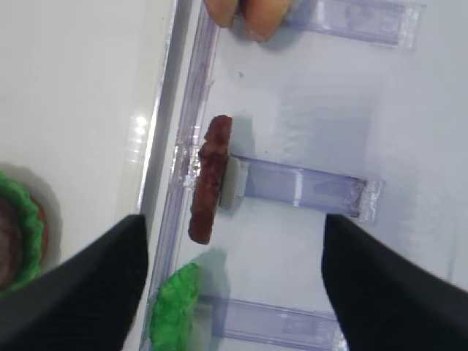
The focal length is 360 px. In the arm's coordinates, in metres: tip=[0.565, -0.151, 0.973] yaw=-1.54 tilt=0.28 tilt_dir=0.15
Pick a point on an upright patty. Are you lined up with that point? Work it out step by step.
Upright patty: pixel (208, 190)
Where the gripper would land: (240, 179)
Error right in the picture ≈ -0.018 m
Error up in the picture ≈ 0.001 m
Picture right, in the arm's axes = (cos(yaw), sin(yaw)) = (cos(-1.54), sin(-1.54)) = (0.031, -1.000)
Picture up, in the arm's axes = (-sin(yaw), cos(yaw)) = (1.000, 0.031)
Move = error right * picture right + error up * picture up = -0.018 * (0.031, -1.000) + 0.001 * (1.000, 0.031) = (0.000, 0.018) m
Goal = tip + move = (0.565, -0.151) + (0.000, 0.018) = (0.565, -0.133) m
Distance to move = sqrt(0.000^2 + 0.018^2) = 0.018 m
Lined up (within 0.02 m)? 0.018 < 0.02, so yes
